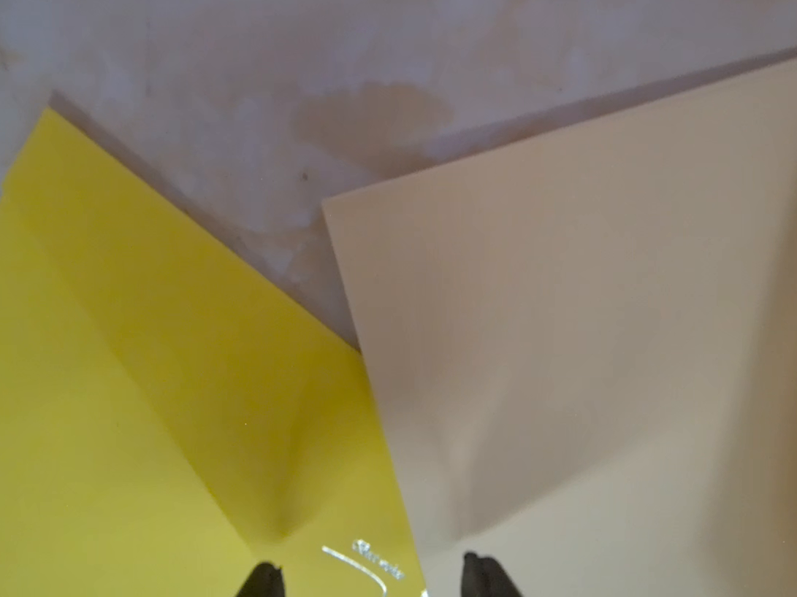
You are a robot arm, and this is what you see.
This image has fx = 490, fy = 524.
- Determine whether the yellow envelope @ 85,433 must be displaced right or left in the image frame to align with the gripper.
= right
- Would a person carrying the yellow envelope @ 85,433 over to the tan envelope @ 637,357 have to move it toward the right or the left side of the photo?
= right
